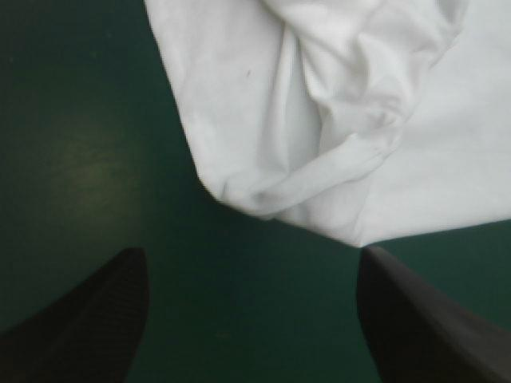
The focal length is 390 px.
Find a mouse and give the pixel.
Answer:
I can't tell, because I don't see any mouse.
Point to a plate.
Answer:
I don't see a plate.
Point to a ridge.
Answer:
<343, 156>
